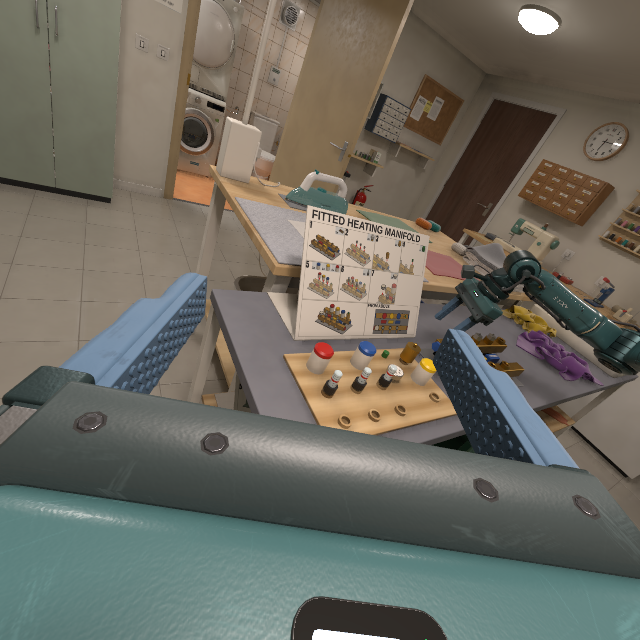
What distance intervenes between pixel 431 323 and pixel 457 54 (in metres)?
3.790

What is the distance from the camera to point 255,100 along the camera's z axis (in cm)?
432.2

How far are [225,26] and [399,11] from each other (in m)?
2.006

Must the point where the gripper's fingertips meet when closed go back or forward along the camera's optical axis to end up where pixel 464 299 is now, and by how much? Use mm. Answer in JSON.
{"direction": "forward", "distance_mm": 622}

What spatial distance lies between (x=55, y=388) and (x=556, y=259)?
3.892 metres

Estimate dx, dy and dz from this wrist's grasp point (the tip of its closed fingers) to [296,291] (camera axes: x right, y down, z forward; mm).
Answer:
(-126, -150, 1564)

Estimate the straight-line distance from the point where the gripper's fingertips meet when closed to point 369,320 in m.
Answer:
0.733

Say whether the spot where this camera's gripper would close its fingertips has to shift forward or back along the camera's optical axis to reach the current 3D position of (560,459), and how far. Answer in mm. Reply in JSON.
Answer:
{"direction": "back", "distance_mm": 61}

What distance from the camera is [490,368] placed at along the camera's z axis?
0.415 feet

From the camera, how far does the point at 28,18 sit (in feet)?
6.020

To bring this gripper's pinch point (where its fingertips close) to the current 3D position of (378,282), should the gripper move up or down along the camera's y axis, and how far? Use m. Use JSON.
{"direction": "up", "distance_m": 0.100}

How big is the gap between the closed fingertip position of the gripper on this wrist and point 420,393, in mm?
678

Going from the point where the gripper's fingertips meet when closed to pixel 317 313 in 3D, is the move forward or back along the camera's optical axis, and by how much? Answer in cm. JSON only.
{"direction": "forward", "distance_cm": 62.4}

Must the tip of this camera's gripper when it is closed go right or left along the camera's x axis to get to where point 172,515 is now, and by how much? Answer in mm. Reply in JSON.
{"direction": "left", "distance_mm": 24}

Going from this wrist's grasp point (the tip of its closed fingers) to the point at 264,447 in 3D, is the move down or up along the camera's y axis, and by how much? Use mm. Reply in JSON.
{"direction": "down", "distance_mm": 22}

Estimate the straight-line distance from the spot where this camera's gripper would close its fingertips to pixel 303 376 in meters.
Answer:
0.522

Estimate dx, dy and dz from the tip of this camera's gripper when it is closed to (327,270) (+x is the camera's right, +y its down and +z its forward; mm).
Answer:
(14, -117, 620)

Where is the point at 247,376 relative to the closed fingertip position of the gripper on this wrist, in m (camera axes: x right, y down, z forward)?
(-0.139, 0.106, 0.464)

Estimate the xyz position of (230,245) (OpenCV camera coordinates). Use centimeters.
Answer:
(-77.5, -64.6, 284.1)

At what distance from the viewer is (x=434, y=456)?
65mm
